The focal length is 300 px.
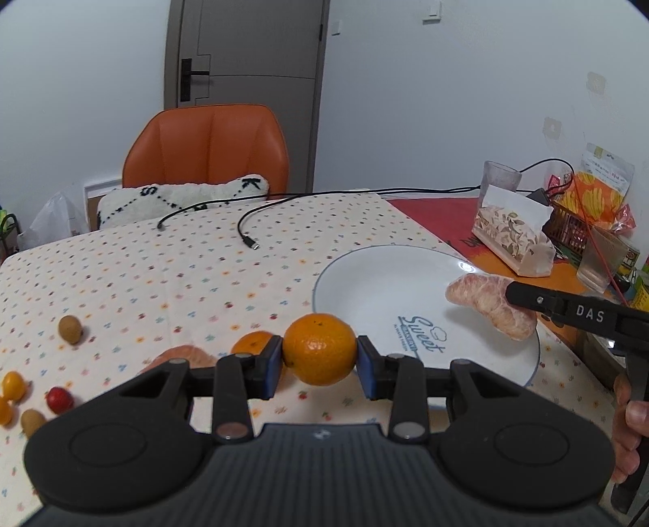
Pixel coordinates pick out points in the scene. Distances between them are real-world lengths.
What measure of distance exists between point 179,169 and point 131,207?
0.19 m

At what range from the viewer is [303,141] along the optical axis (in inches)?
67.01

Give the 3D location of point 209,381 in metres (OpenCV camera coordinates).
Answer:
(-0.039, 0.038, 0.094)

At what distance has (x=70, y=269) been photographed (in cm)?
29.4

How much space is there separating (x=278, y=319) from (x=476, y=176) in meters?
0.87

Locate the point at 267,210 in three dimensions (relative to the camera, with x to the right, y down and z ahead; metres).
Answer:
(-0.089, -0.099, 0.479)

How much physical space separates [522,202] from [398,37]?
39.80 inches

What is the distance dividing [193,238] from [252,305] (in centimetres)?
16.4

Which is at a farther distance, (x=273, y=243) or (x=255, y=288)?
(x=273, y=243)

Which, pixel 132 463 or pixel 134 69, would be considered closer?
pixel 132 463

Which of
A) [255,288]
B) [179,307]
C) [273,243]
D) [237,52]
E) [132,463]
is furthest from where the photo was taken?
[237,52]

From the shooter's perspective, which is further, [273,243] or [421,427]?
[273,243]

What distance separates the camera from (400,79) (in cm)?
102.1

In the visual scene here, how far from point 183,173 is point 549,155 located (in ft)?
3.35

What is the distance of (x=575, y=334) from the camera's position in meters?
0.27

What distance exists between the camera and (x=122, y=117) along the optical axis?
1.14 metres

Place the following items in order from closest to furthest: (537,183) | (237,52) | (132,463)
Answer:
(132,463) → (537,183) → (237,52)

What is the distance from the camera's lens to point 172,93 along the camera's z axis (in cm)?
120.2

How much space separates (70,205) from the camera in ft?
3.54

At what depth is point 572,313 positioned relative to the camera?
136mm

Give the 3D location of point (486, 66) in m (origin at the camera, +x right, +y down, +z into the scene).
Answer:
(0.514, -0.639, 0.674)

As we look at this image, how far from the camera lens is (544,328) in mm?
270

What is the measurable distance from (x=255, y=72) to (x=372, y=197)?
1.29m
